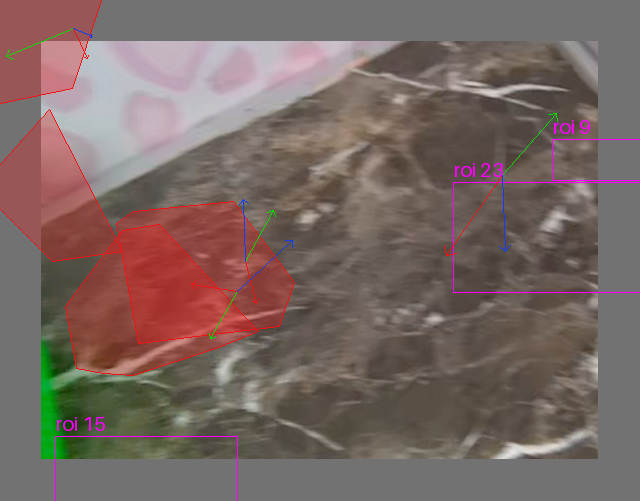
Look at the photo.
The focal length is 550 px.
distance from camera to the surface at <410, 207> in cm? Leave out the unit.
35.7
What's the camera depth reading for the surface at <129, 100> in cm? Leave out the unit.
43.7
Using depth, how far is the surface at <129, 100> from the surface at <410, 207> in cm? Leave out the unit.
22.3
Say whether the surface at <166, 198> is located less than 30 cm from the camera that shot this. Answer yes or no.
no
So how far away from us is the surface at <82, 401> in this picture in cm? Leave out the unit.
34.5
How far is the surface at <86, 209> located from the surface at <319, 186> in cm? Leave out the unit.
17.3
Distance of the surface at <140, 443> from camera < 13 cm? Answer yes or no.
no
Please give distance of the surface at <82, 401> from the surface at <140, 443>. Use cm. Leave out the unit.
5.0
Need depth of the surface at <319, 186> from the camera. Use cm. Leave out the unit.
38.3
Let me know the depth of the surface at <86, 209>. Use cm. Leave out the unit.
42.4
